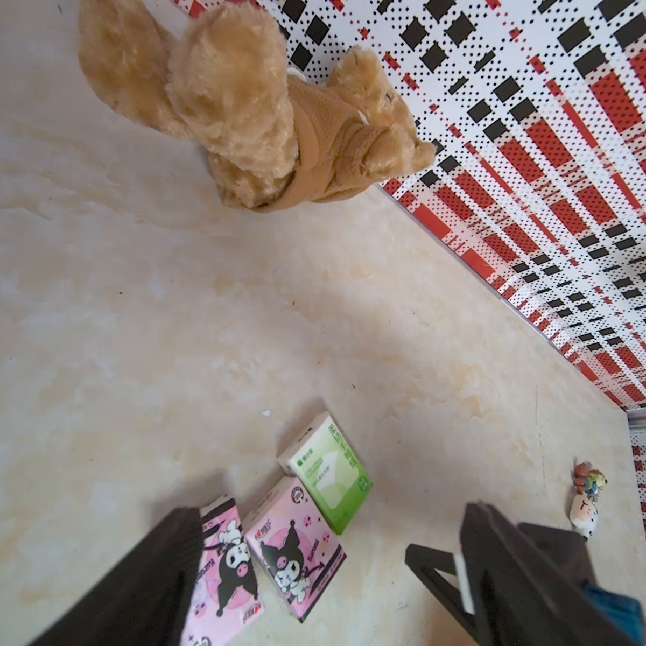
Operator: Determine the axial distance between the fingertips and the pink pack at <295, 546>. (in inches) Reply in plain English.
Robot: The forward offset of the pink pack at <295, 546> from the gripper's fingertips along the tool axis is 4.1 inches.
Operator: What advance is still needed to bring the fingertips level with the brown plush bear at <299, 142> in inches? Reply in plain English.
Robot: Depth-wise, along the approach, the brown plush bear lies in front of the fingers by 9.6 inches.
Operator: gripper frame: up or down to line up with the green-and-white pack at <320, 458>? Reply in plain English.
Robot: In the gripper's frame, the vertical direction toward the green-and-white pack at <320, 458> is down.
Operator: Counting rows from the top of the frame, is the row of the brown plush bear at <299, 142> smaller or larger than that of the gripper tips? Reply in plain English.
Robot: The row number is smaller for the brown plush bear at <299, 142>.
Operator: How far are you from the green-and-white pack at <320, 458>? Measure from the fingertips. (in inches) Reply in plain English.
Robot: Measured at the fingertips, my distance to the green-and-white pack at <320, 458> is 8.2 inches.
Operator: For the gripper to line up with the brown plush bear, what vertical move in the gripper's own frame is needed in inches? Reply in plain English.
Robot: The up/down move of the end effector in its own frame that lines it up with the brown plush bear is 3.0 inches up.
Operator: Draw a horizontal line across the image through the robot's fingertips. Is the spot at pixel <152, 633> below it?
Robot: Yes.
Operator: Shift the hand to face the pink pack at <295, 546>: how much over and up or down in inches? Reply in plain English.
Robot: The planar move that aligns the end effector with the pink pack at <295, 546> is 1.0 inches to the left and 6.7 inches down.
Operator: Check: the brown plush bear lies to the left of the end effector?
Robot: Yes.
